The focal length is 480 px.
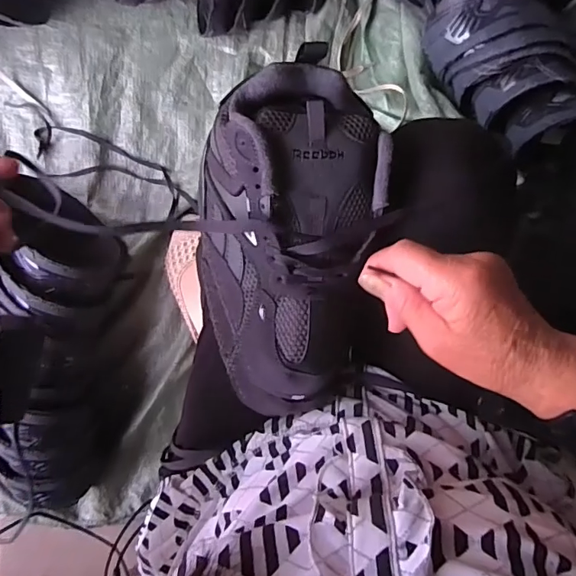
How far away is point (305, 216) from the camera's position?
31.9 centimetres

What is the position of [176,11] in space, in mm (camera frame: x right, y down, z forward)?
(-172, -425, 738)

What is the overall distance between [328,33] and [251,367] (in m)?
0.59

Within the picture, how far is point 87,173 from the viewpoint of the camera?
75.4 centimetres

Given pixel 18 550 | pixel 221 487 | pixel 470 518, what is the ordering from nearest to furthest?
pixel 470 518, pixel 221 487, pixel 18 550

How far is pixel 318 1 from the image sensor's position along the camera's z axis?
0.71m

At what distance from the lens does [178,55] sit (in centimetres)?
74.3

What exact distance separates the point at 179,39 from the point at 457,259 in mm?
651

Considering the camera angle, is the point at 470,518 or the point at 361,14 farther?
the point at 361,14

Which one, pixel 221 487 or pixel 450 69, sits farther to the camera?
pixel 450 69

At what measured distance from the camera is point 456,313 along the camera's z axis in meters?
0.27

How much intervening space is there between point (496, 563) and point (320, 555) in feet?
0.27

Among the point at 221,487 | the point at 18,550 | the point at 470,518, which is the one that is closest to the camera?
the point at 470,518

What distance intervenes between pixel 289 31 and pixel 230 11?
0.10 metres

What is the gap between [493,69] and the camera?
63.3cm

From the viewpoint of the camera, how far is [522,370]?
0.894 ft

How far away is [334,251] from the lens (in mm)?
333

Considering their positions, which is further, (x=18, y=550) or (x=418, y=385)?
(x=18, y=550)

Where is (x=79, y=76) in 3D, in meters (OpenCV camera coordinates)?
(-0.324, -0.328, 0.744)

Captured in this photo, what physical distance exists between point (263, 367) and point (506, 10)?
558mm

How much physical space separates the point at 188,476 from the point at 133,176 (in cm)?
52.3

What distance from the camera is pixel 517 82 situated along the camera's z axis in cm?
62.9

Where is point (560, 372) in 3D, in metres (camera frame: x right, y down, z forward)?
(0.154, 0.048, 0.272)
